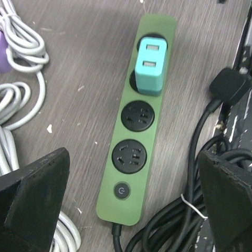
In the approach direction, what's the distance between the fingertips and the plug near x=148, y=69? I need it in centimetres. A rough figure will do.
~9 cm.
